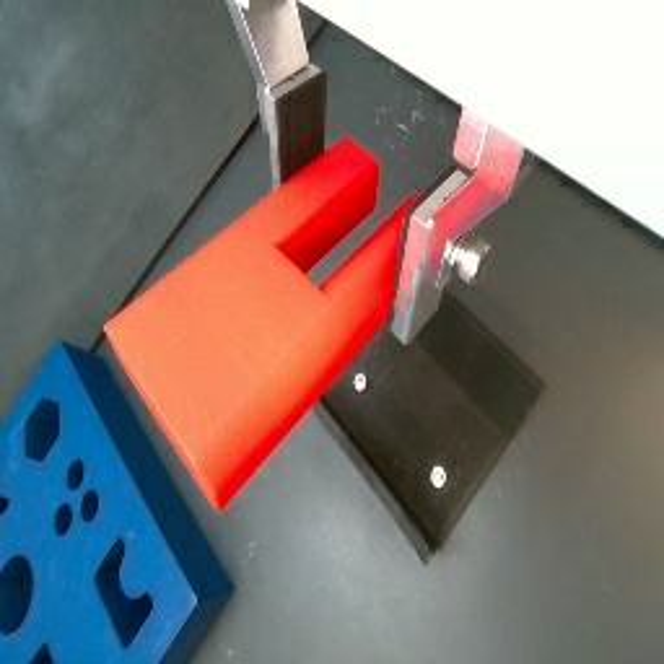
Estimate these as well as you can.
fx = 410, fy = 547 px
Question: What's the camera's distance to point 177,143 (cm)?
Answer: Roughly 39.3cm.

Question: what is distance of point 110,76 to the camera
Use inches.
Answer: Roughly 14.4in.

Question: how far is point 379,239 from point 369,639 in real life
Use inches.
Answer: Roughly 8.8in.

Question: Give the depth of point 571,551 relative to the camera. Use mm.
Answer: Roughly 251mm.

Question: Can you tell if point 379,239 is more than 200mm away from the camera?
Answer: No.

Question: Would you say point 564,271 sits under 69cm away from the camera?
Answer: Yes.

